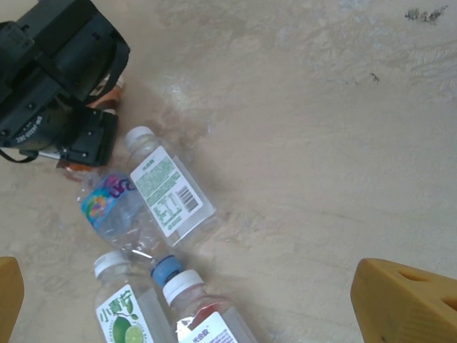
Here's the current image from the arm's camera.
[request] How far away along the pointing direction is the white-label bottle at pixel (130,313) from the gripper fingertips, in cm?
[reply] Approx. 16.6 cm.
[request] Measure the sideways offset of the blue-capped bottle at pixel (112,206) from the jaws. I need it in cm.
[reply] 8.5 cm to the left, approximately.
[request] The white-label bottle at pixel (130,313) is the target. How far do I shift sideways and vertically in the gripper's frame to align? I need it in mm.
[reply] Move the gripper 57 mm to the left and 231 mm down.
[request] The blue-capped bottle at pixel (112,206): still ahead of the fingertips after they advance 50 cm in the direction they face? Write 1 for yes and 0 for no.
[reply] 0
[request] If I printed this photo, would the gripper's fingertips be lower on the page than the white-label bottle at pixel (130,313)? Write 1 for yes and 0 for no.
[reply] 0.
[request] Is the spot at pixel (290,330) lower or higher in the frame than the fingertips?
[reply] The spot at pixel (290,330) is lower in the frame.
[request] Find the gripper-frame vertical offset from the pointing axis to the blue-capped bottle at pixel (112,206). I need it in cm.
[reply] You'd move 16.3 cm down.
